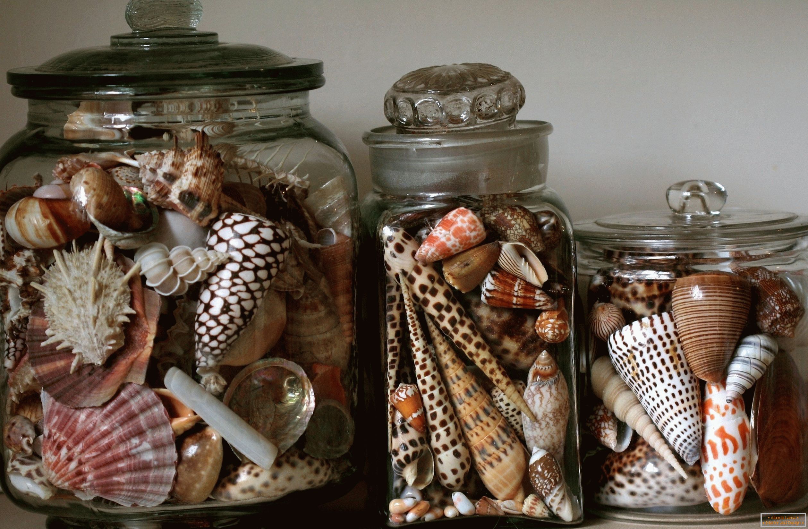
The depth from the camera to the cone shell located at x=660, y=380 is 63 cm.
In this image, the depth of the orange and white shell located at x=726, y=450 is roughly 63 cm.
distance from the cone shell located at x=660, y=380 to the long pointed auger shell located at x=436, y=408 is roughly 13 cm
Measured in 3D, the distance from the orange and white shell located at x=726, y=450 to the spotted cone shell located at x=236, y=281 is 28 cm.
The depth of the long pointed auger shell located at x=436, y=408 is 62 cm.
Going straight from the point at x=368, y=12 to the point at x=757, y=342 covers 33 cm.
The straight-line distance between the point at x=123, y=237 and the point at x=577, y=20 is 35 cm.
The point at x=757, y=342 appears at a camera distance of 63 cm.
